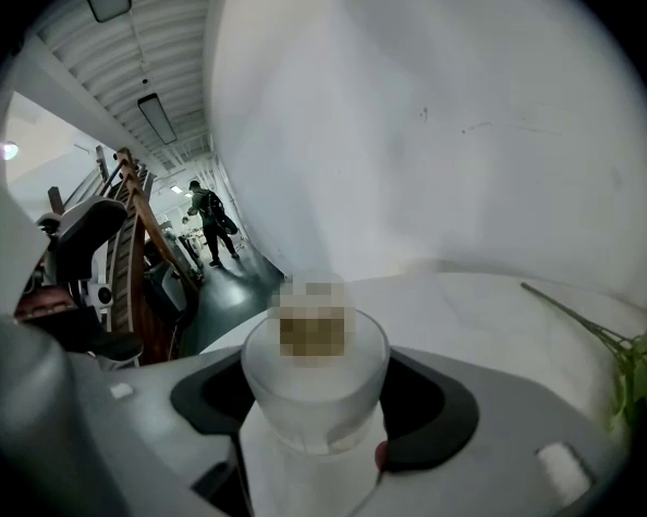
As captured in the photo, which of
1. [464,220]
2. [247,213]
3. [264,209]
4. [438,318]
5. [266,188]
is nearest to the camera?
[438,318]

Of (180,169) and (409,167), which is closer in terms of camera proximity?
(409,167)

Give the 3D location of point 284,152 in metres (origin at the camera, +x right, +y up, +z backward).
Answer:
(-0.151, 0.422, -0.584)

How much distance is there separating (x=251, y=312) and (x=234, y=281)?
37.80 inches

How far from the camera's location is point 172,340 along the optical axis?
4.082ft

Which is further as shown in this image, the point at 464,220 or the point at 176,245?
the point at 176,245

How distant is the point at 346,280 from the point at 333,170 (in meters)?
0.427

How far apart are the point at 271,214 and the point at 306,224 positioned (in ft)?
1.737

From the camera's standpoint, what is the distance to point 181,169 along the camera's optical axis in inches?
124.78

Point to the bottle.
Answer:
[312, 383]

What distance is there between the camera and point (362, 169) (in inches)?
13.66

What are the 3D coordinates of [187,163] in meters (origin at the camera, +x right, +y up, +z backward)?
(-3.289, 2.351, -3.006)

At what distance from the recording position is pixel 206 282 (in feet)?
8.452

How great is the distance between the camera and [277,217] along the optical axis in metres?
1.061

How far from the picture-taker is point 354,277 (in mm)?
613

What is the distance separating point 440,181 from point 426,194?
36 mm

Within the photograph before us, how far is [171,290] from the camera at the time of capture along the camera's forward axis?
149.2cm

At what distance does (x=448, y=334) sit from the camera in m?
0.125
